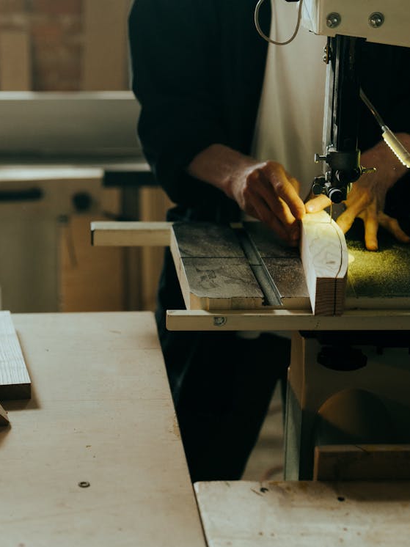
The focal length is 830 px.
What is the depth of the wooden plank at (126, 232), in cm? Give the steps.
Endpoints: (90, 234), (171, 234)
Actual span ≈ 13.3 cm
Span in pixels = 171 − 90 = 81 px
Depth = focal length × actual span ÷ span in pixels = 830 × 13.3 ÷ 81 = 136.3 cm
